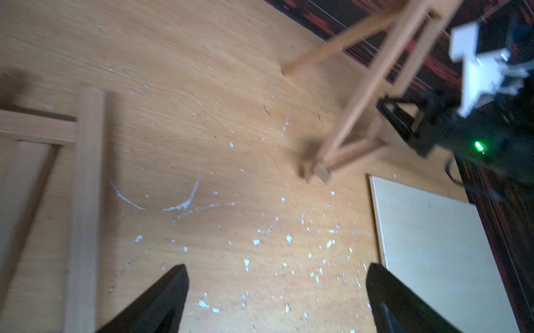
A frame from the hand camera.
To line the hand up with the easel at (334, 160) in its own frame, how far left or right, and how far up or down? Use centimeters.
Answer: right 9.6 centimetres and down 3.3 centimetres
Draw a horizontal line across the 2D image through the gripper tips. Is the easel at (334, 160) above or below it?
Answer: above
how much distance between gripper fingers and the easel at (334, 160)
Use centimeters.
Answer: 22.9 centimetres
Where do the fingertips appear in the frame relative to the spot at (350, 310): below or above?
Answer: above
